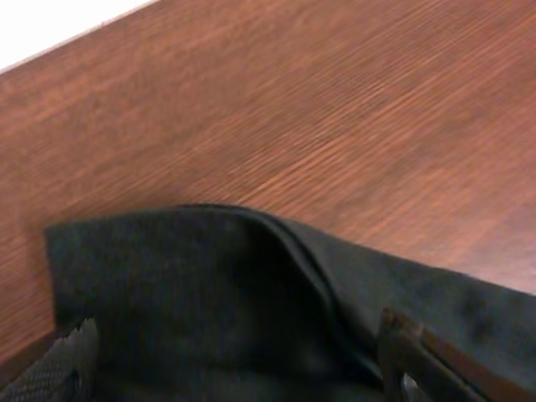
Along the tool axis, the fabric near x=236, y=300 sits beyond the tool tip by 2.6 cm.
